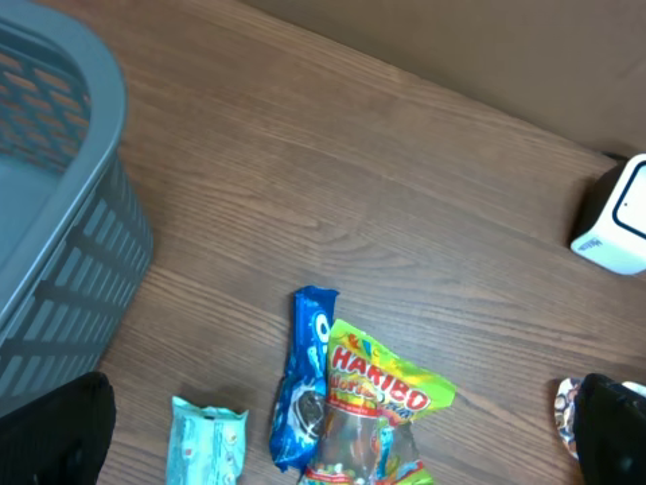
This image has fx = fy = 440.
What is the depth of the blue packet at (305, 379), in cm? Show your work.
Physical span ≈ 4.6 cm
Opposite edges: (284, 376), (326, 383)
Apparent span = √((326 - 284)² + (383 - 376)²) = 43 px
Distance = focal length × physical span / apparent span = 440 × 4.6 / 43 = 47.1 cm
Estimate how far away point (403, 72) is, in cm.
60.7
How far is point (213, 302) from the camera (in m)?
0.490
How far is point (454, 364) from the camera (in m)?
0.505
